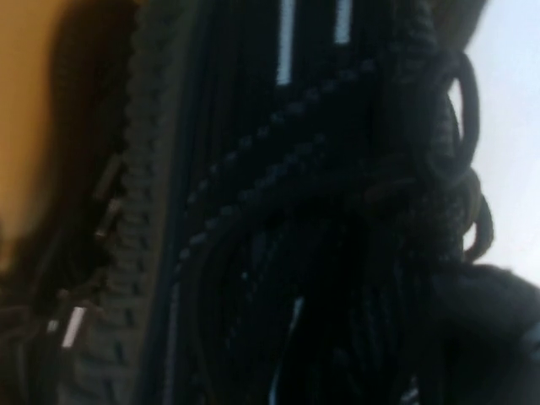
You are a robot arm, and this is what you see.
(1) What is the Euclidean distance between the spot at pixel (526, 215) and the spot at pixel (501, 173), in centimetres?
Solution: 4.2 centimeters
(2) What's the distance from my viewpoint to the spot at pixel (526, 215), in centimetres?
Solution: 43.4 centimeters
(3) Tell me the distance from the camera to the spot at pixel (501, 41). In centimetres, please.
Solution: 45.3 centimeters
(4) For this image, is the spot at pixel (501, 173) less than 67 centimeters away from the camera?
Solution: yes
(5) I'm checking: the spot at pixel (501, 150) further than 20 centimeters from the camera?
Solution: yes
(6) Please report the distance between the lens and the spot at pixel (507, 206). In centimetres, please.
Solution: 44.3 centimeters
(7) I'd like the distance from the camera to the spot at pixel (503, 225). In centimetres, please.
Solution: 44.4 centimeters
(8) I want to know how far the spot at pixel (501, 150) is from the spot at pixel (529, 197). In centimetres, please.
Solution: 4.7 centimeters
